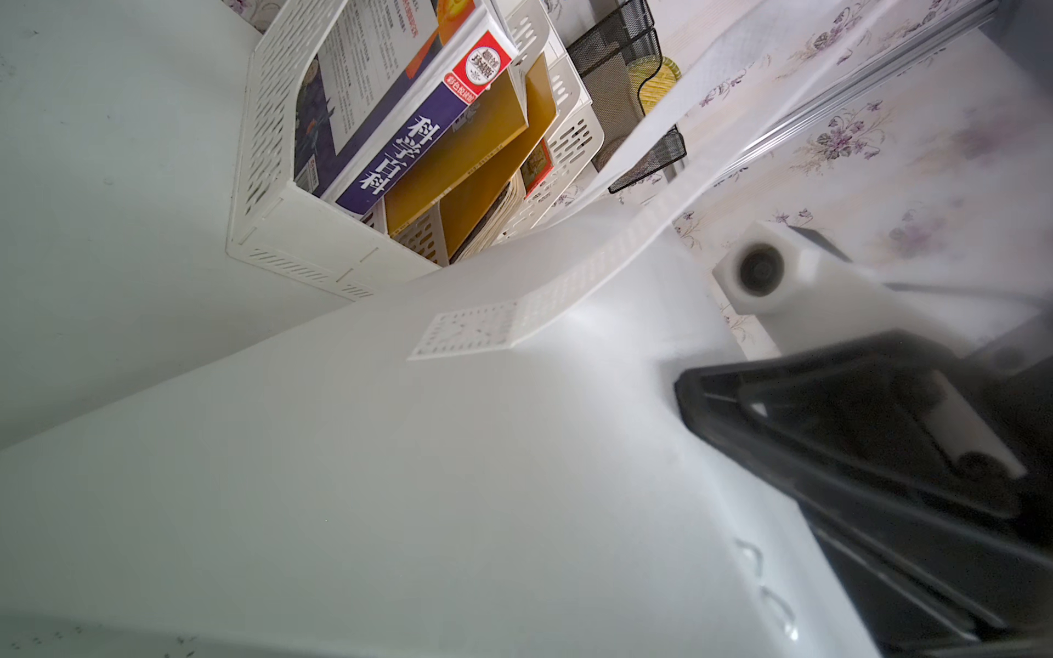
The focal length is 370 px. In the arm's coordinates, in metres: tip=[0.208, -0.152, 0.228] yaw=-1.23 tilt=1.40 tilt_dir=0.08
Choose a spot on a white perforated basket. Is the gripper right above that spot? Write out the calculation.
White perforated basket: at (290, 234)
Spot straight below the gripper: (153, 627)
Offset right in the picture ~ -0.058 m, after correcting for the viewing angle (in raw pixels, the point is right of the landing spot)
Offset up in the picture ~ 0.220 m
Picture right, in the arm's axes = (cos(yaw), sin(yaw)) = (cos(-1.23), sin(-1.23)) = (0.334, -0.942)
Picture up, in the arm's axes = (-sin(yaw), cos(yaw)) = (0.942, 0.334)
Move = offset right * picture right + offset up * picture up = -0.058 * (0.334, -0.942) + 0.220 * (0.942, 0.334) = (0.188, 0.128) m
Goal = tip + move = (0.208, -0.152) + (0.188, 0.128) = (0.396, -0.024) m
Distance to move = sqrt(0.188**2 + 0.128**2) = 0.227 m
Lined up (within 0.02 m)? 0.227 >= 0.02, so no
